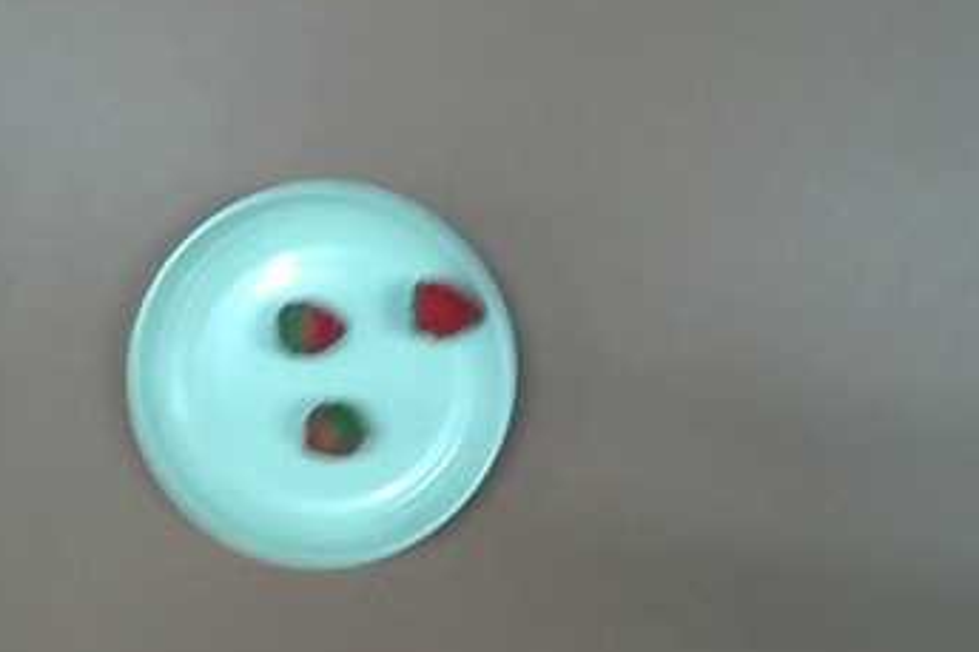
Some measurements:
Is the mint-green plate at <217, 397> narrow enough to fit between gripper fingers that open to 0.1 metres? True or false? false
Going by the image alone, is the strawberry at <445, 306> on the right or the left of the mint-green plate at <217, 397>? right
